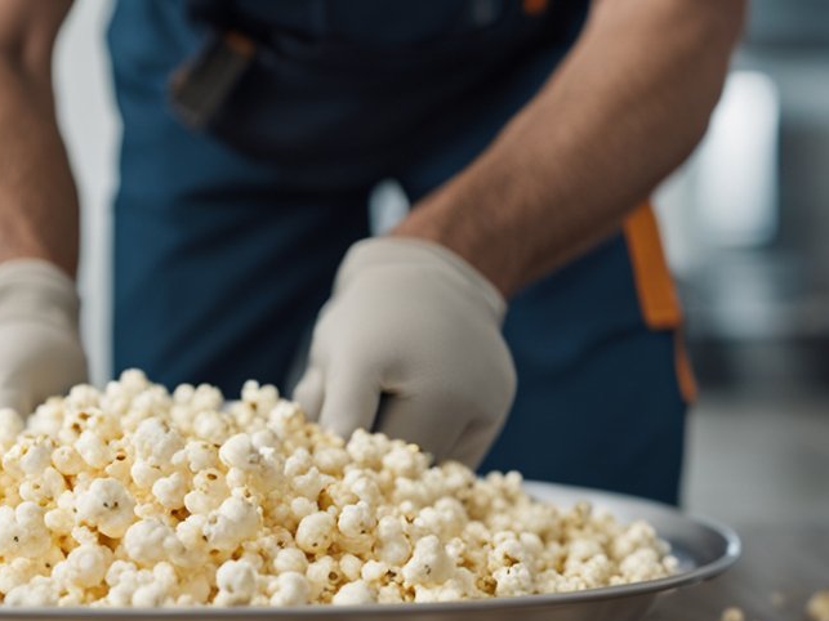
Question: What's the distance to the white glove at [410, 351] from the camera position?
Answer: 121.1 centimeters

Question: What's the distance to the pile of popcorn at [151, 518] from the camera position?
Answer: 97.5 centimeters

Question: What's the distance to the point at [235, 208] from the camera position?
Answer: 178.5 centimeters

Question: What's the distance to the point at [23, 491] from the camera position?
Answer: 99.9 centimeters

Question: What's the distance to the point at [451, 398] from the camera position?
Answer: 122.9 centimeters

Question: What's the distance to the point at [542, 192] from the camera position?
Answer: 137.5 centimeters

